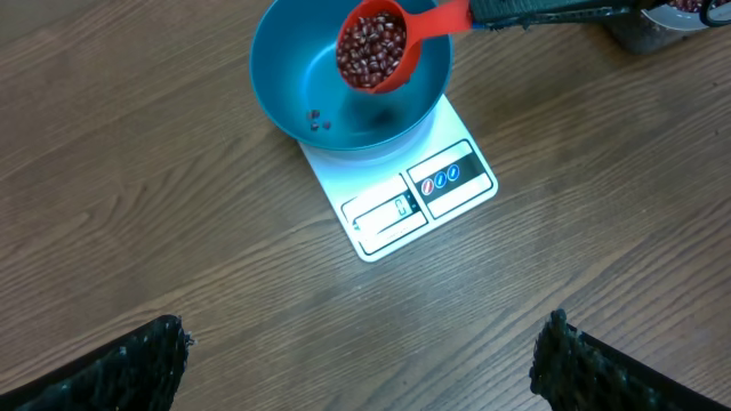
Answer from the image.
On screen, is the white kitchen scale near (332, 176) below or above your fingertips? Above.
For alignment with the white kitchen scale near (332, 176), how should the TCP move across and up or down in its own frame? Left 33 mm and down 62 mm.
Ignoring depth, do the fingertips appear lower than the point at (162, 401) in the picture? No.
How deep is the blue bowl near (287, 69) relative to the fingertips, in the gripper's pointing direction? 299 mm.
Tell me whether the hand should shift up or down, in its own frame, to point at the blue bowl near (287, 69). Up.
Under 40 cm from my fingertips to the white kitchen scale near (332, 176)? Yes.
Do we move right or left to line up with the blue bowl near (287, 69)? Left.
